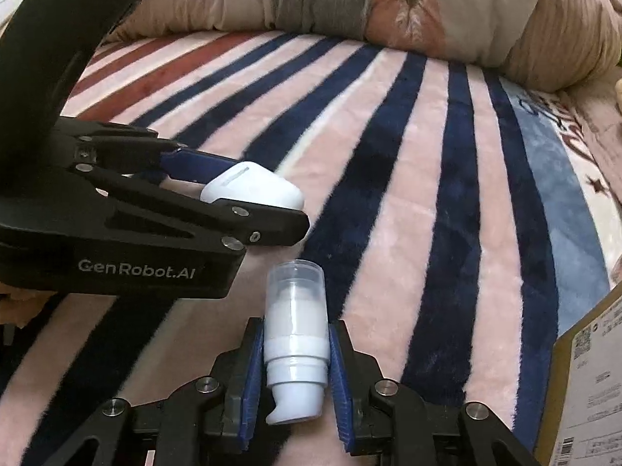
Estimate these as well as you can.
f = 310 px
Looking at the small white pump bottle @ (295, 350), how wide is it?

2.5 cm or so.

